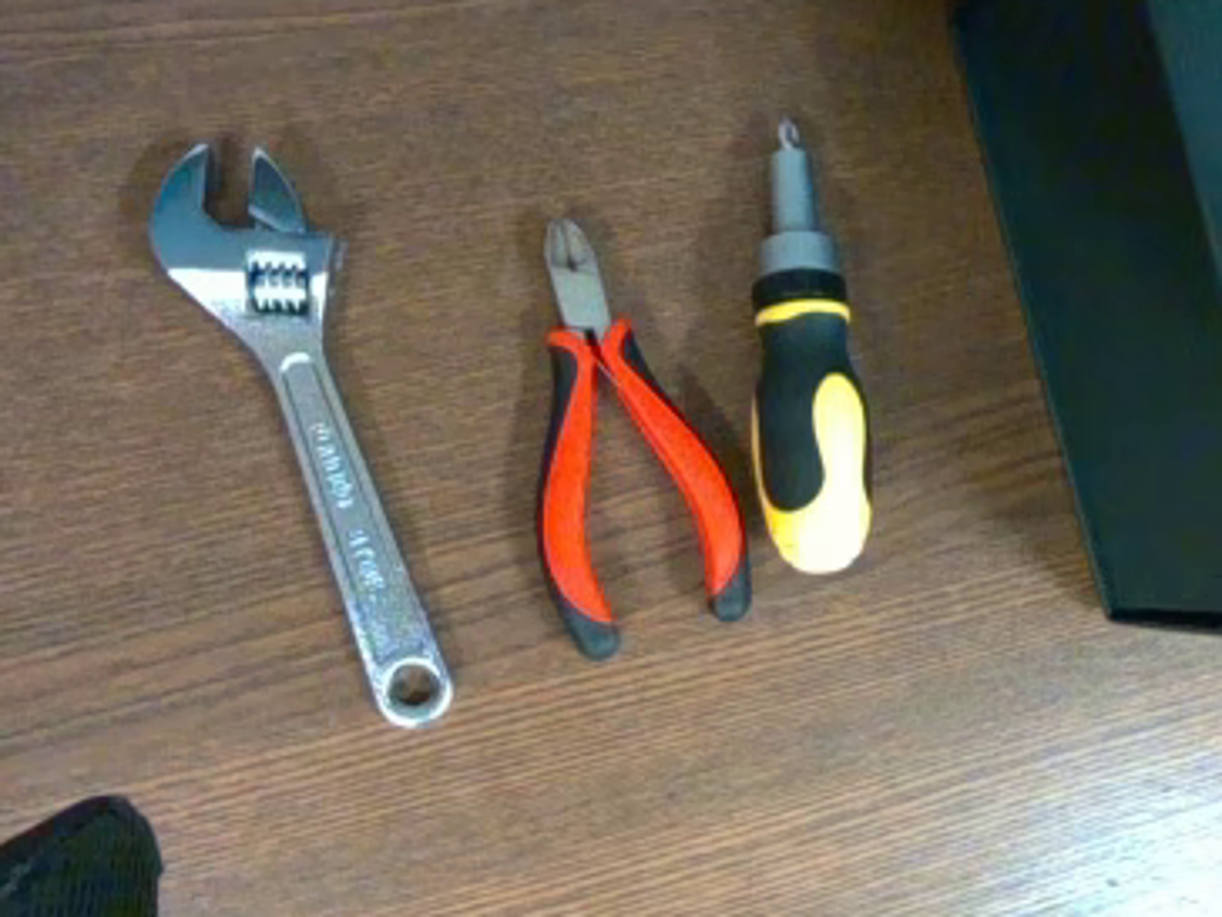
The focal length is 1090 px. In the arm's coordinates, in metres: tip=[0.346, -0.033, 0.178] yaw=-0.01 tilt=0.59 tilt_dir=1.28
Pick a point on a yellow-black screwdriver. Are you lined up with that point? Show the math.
Yellow-black screwdriver: pixel (807, 408)
Spot straight below the gripper: (615, 681)
Gap right in the image ≈ 0.043 m
Gap up in the image ≈ 0.068 m
Image right, in the arm's axes = (cos(yaw), sin(yaw)) = (cos(-0.01), sin(-0.01)) = (1.000, -0.010)
Image up, in the arm's axes = (-sin(yaw), cos(yaw)) = (0.010, 1.000)
Move = gap right * image right + gap up * image up = 0.043 * (1.000, -0.010) + 0.068 * (0.010, 1.000) = (0.044, 0.068) m
New position = tip + move = (0.346, -0.033) + (0.044, 0.068) = (0.390, 0.035) m
Distance to move = sqrt(0.044^2 + 0.068^2) = 0.081 m
Lined up (within 0.02 m)? 0.081 >= 0.02, so no
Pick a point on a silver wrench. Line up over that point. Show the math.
Silver wrench: pixel (256, 270)
Spot straight below the gripper: (615, 681)
Gap right in the image ≈ -0.089 m
Gap up in the image ≈ 0.098 m
Image right, in the arm's axes = (cos(yaw), sin(yaw)) = (cos(-0.01), sin(-0.01)) = (1.000, -0.010)
Image up, in the arm's axes = (-sin(yaw), cos(yaw)) = (0.010, 1.000)
Move = gap right * image right + gap up * image up = -0.089 * (1.000, -0.010) + 0.098 * (0.010, 1.000) = (-0.088, 0.099) m
New position = tip + move = (0.346, -0.033) + (-0.088, 0.099) = (0.258, 0.066) m
Distance to move = sqrt((-0.088)^2 + 0.099^2) = 0.132 m
Lined up before the move (within 0.02 m)? 0.132 >= 0.02, so no
